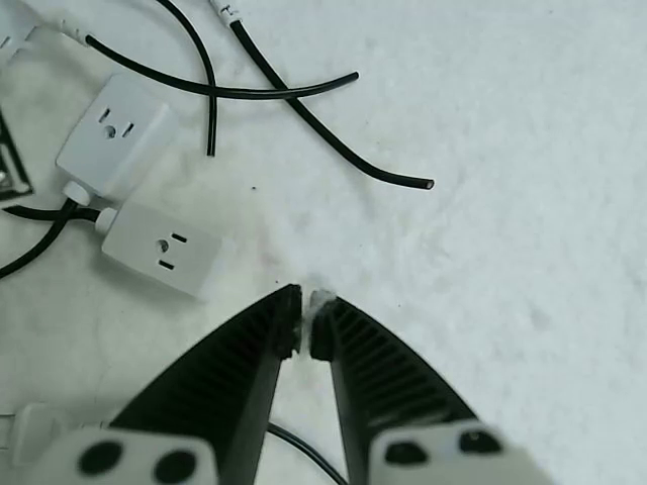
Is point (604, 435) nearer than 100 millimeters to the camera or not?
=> No
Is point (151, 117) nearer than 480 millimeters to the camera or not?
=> Yes
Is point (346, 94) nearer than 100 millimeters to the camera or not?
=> No
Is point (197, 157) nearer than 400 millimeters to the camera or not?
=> Yes
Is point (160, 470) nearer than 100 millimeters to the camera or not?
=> Yes
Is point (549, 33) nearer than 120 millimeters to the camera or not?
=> No
